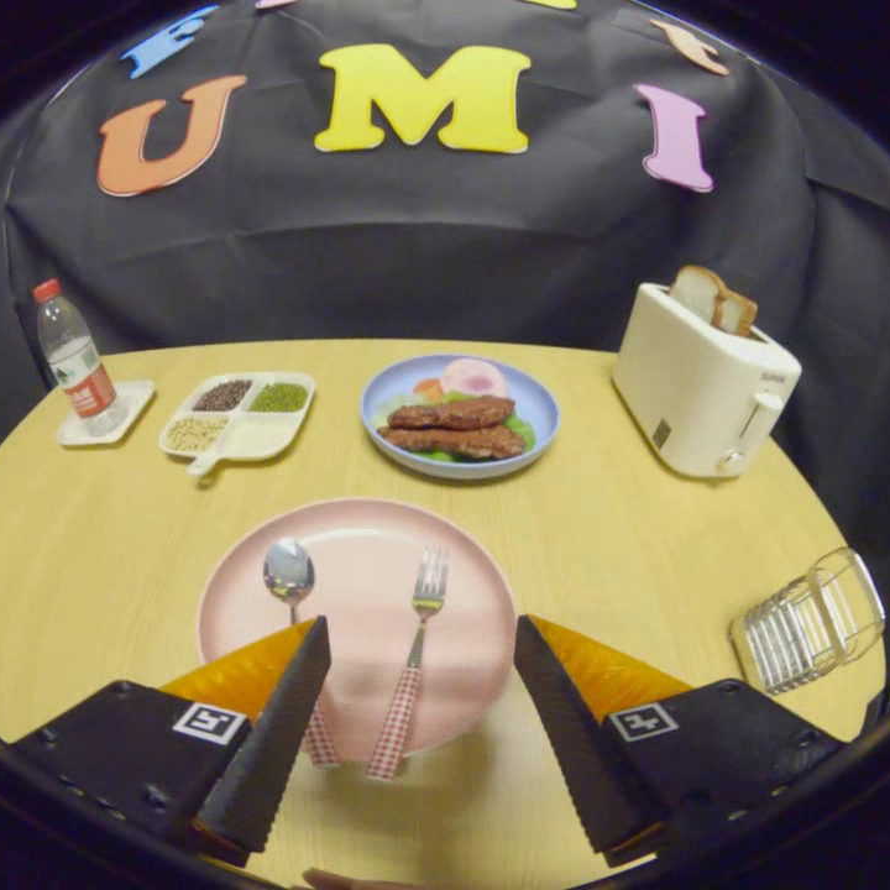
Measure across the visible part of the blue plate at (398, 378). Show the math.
True size ≈ 20.8 cm
Edges: (361, 416), (559, 416)
Size in the image = 559 - 361 = 198 px
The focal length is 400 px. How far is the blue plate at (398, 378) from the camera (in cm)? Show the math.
Depth = focal length · true size / size in the image = 400 · 20.8 / 198 = 42.0 cm
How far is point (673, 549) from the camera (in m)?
0.299
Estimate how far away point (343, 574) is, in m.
0.265
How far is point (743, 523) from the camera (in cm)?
32.0
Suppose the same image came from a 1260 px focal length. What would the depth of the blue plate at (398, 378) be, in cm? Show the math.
Depth = focal length · true size / size in the image = 1260 · 20.8 / 198 = 132.4 cm
